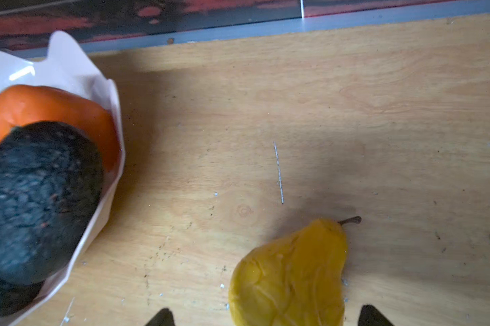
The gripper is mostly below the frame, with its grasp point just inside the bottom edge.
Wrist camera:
- Determine if the end effector, advanced 3 cm along its pointing direction, would still be short of the dark avocado @ (41, 176).
- yes
- The orange is the target. How far do I shift sideways and vertically to align? Use a full sentence.
- For the TCP to aim directly at the orange, the required in-plane correction is 15.1 cm to the left and 6.9 cm up.
- Find the depth of the orange. Use a full sentence.
- Relative to the camera, the orange sits at a depth of 14.4 cm.
- Estimate the left/right move needed to align the gripper with the dark avocado @ (41, 176). Use a full sentence.
- The arm's lateral step to align the jaws with the dark avocado @ (41, 176) is 11.4 cm to the left.
